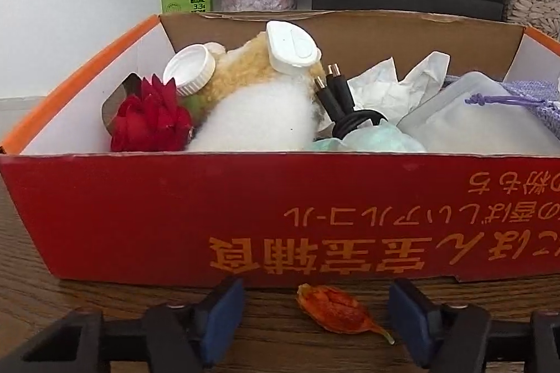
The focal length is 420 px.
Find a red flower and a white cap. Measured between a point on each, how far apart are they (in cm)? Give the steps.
Red flower: pixel (150, 123), depth: about 19.4 cm
White cap: pixel (190, 68), depth: about 20.4 cm
Offset across the image: about 3.5 cm
Depth offset = 20.4 - 19.4 = 1.0 cm
Total distance = sqrt(offset across the image^2 + depth offset^2) = sqrt(3.5^2 + 1.0^2) = 3.6 cm
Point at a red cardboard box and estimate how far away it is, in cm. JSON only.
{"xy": [289, 217], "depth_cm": 14.2}
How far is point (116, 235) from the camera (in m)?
0.147
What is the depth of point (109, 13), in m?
0.635
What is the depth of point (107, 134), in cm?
20.7
